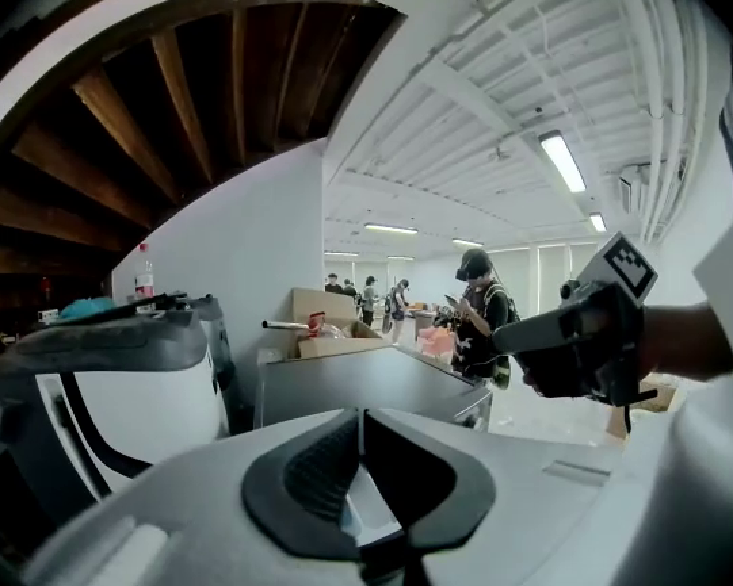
lens-to-point at 363,195 distance: 10 feet
closer one (the point at 393,168, the point at 191,191): the point at 191,191
lens-to-point at 228,375 distance: 3 feet
Euclidean distance the point at 228,221 to the point at 300,345: 4 feet
the point at 228,221 z distance from camera: 4 feet
camera distance difference the point at 352,149 vs the point at 300,345: 2 feet
